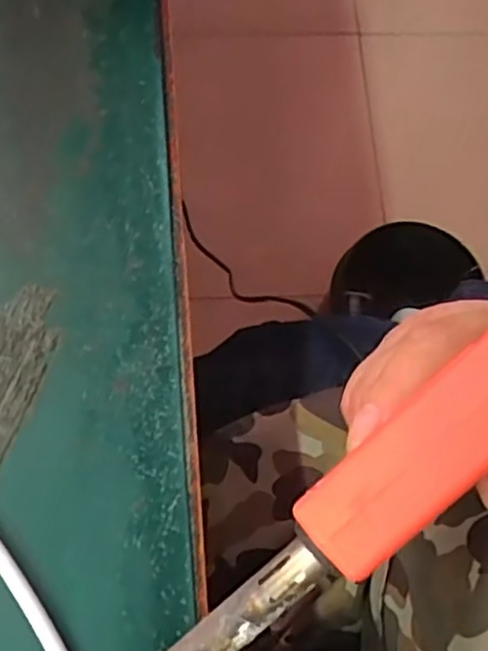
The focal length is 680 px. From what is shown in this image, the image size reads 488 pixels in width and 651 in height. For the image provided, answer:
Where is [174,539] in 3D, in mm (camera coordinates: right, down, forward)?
(-26, 78, 244)

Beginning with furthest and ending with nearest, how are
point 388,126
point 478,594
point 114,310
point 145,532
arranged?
1. point 388,126
2. point 478,594
3. point 114,310
4. point 145,532

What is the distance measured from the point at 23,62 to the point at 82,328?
0.13m

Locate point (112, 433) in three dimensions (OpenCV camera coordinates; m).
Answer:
(-0.051, 0.041, 0.252)

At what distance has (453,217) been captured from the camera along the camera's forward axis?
5.230 ft

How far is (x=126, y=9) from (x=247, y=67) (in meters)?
0.99

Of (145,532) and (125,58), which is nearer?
(145,532)

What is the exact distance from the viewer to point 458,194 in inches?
61.75

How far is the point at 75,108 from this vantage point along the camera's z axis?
293 mm

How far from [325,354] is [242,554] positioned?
13.2 cm

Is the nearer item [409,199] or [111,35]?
[111,35]

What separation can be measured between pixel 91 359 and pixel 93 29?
15.4 cm

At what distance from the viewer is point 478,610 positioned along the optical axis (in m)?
0.29

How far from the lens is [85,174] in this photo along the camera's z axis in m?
0.29

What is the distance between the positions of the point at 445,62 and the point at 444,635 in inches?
49.11

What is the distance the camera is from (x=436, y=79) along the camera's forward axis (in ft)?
4.50

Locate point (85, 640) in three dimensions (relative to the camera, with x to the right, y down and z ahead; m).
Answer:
(-0.056, 0.111, 0.229)

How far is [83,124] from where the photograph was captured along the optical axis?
292 mm

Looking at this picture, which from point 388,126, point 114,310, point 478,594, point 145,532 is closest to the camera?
point 145,532

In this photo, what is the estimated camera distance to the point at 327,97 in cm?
132.8

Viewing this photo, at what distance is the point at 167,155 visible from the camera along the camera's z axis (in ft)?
0.95

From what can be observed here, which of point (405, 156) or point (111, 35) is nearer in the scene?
point (111, 35)
